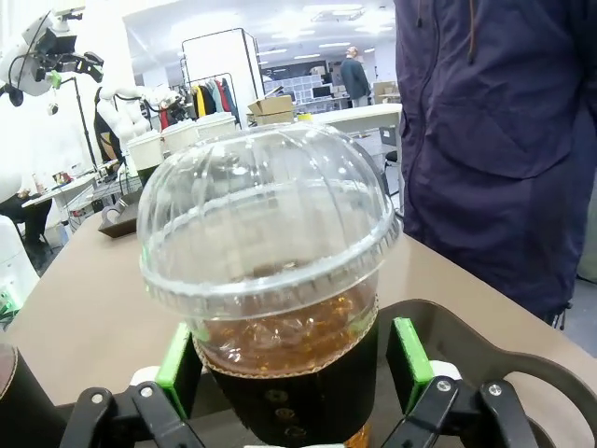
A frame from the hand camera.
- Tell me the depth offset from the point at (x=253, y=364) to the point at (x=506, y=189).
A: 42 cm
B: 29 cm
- B
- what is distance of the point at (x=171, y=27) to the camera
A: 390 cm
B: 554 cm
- A
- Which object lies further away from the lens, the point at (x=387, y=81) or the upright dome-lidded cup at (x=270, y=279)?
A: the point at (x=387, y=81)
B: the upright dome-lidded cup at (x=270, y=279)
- A
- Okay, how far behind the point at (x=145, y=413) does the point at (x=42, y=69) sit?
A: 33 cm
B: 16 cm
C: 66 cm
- A
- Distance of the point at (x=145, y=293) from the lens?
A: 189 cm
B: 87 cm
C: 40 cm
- C
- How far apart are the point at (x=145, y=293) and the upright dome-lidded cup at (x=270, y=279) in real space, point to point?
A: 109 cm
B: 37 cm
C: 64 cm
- B
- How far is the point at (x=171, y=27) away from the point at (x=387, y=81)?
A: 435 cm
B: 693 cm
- A
